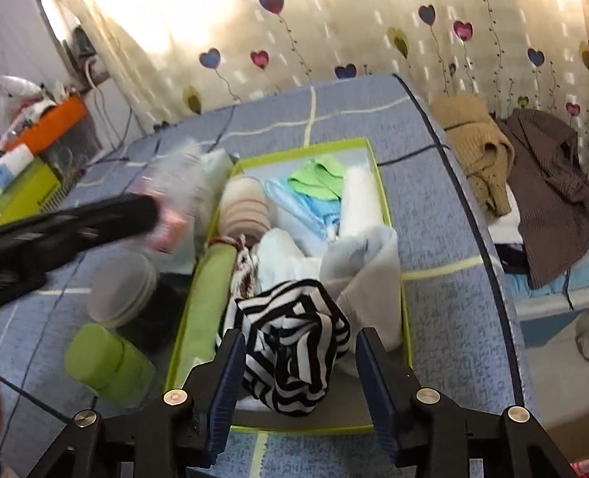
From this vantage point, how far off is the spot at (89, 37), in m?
Approximately 0.504 meters.
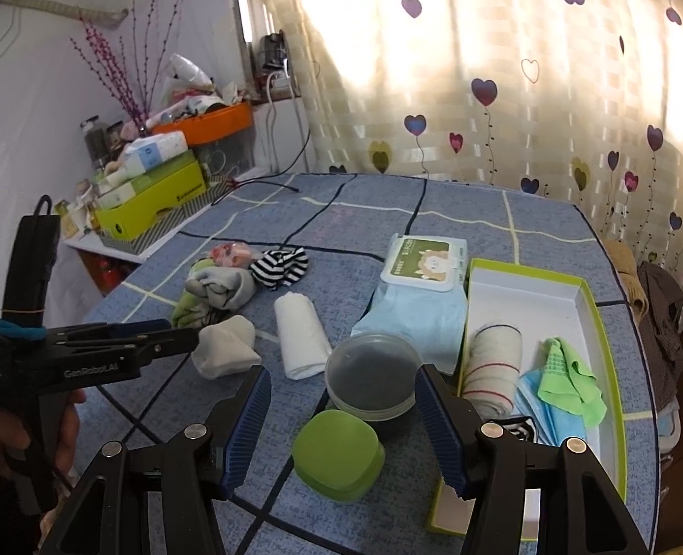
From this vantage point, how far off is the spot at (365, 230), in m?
Approximately 0.462 meters.
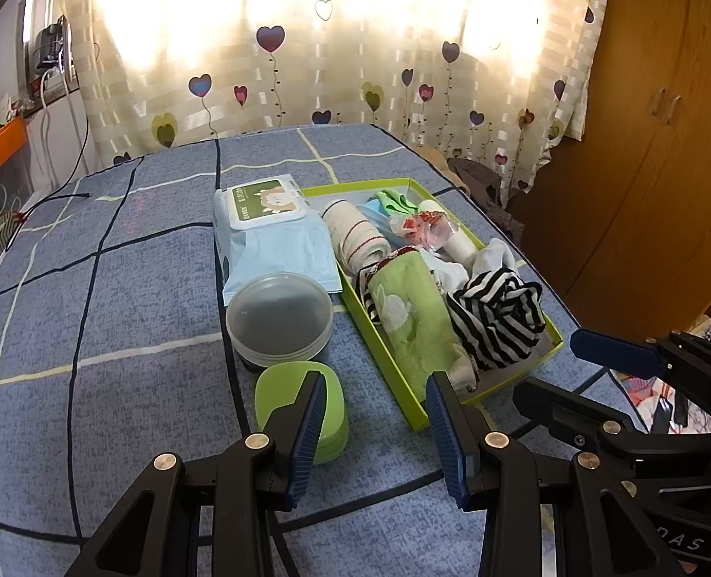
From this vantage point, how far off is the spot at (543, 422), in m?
Approximately 0.106 meters.
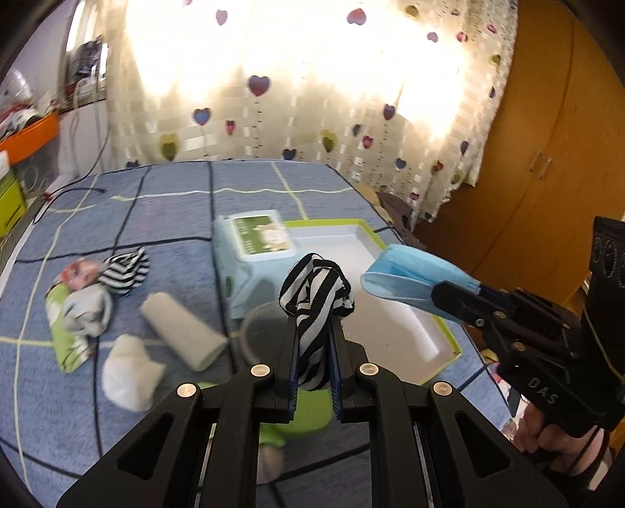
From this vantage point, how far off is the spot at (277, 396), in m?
Approximately 0.071 meters.
